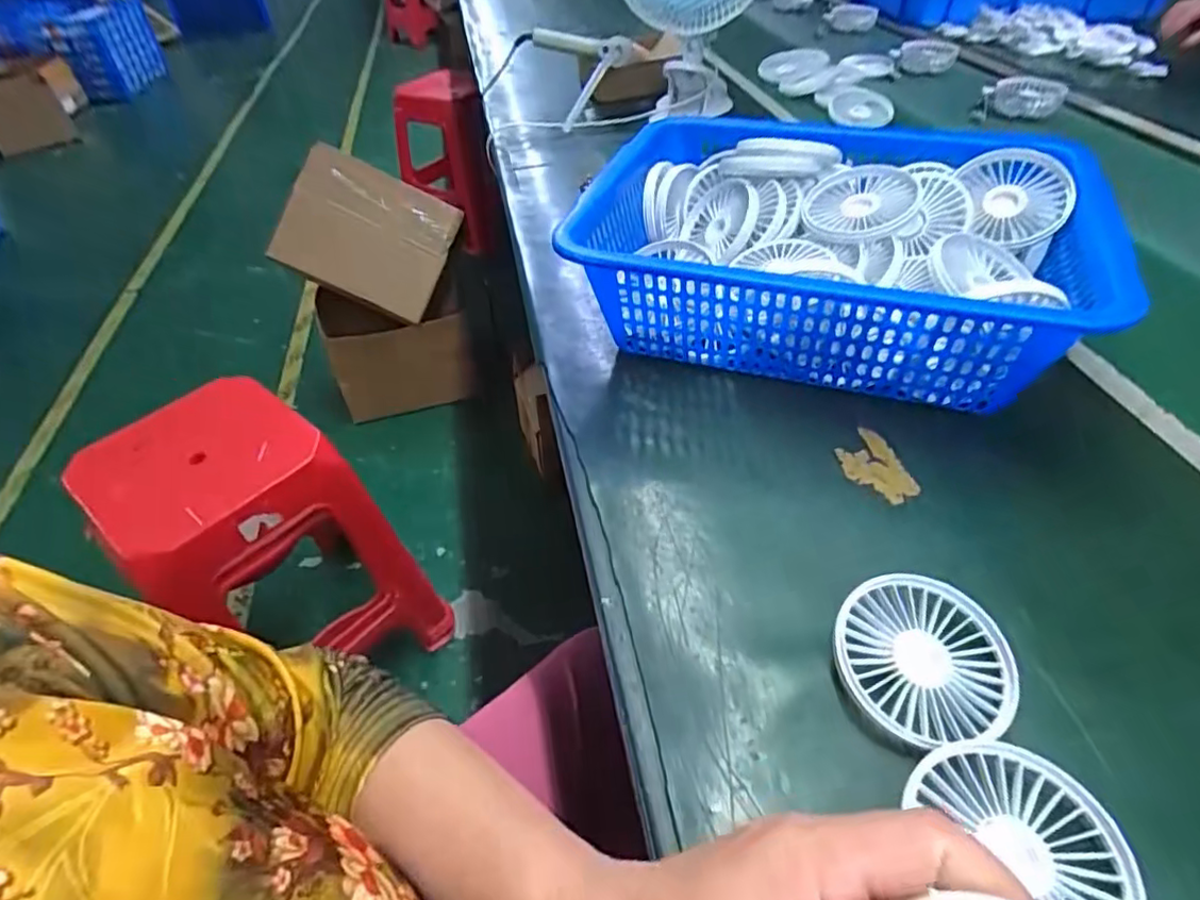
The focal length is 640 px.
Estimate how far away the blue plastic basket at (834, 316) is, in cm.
54.7
